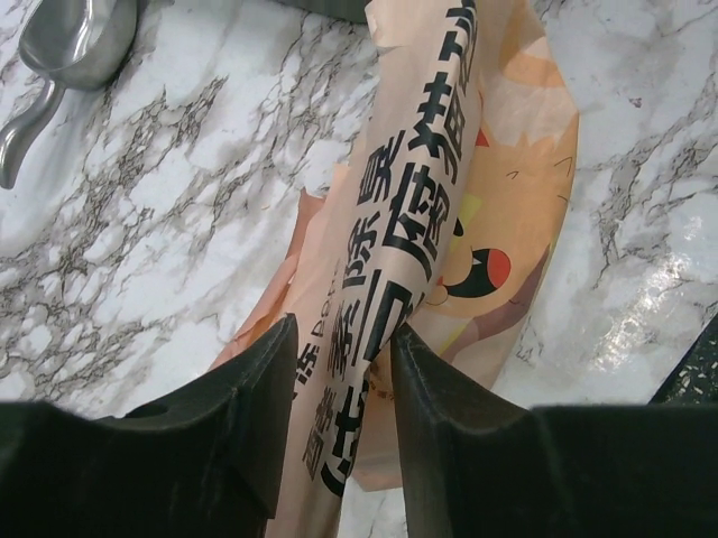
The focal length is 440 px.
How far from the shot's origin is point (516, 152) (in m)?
0.189

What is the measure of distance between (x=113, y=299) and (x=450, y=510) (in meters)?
0.344

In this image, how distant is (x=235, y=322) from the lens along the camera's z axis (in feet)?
1.026

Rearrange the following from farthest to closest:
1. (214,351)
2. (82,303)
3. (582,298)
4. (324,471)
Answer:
(82,303), (214,351), (582,298), (324,471)

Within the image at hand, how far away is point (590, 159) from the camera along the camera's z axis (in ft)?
0.927

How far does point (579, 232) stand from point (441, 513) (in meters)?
0.253

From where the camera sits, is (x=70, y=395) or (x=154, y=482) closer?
(x=154, y=482)

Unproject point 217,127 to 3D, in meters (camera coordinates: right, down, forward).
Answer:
(-0.115, -0.117, 0.348)

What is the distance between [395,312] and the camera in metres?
0.128

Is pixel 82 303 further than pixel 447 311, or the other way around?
pixel 82 303

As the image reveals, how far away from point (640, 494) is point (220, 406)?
0.210 ft

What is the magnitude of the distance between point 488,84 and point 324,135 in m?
0.164

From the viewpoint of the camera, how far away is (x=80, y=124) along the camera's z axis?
14.90 inches

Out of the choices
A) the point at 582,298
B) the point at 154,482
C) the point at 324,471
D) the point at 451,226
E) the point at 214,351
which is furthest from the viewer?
the point at 214,351

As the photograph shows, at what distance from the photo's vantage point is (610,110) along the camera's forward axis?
0.286 metres

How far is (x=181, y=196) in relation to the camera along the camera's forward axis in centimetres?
34.2

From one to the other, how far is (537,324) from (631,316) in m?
0.054

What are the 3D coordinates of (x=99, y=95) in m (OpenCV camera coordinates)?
(-0.230, -0.156, 0.380)

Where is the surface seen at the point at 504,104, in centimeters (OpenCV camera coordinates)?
(6.1, -7.3, 18.8)

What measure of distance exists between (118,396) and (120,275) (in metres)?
0.092

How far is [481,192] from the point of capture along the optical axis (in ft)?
0.616

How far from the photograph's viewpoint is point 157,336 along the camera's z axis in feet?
1.061

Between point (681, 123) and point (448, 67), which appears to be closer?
point (448, 67)
